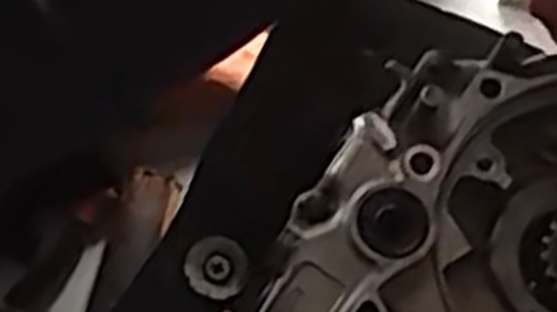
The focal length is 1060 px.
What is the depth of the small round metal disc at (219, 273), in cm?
48.0
